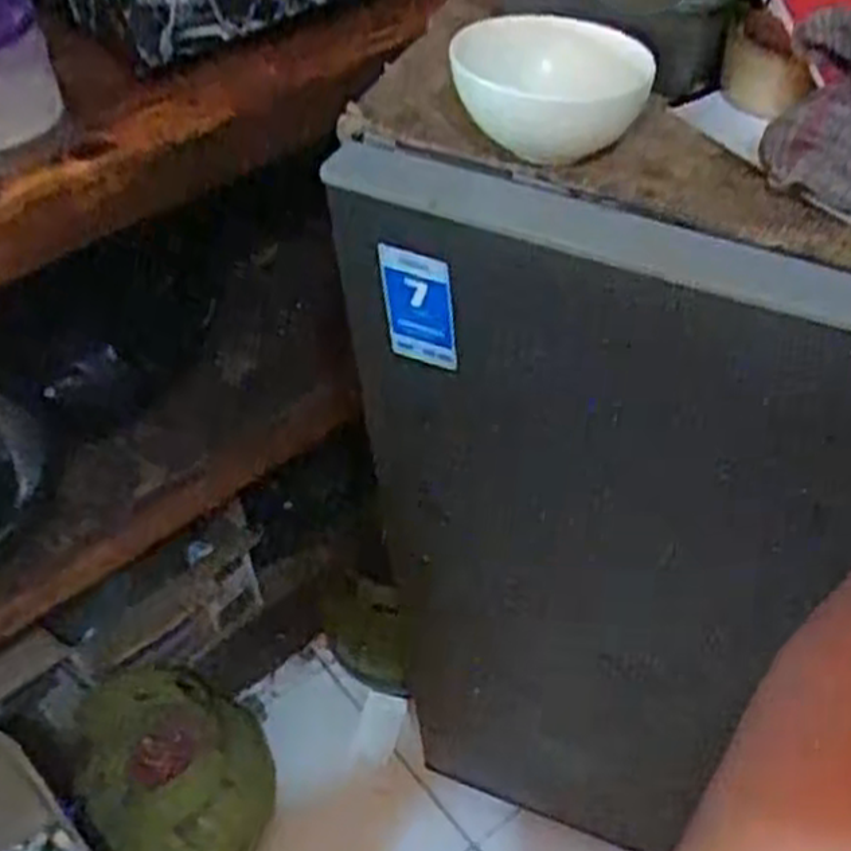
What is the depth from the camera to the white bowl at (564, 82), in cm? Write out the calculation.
Edge pixels: (450, 78), (655, 78)
Real size parallel to the image plane ~ 15.1 cm
Apparent size = 655 - 450 = 205 px
Focal length ~ 1030 px
Distance = focal length * real size / apparent size = 1030 * 15.1 / 205 = 75.9 cm
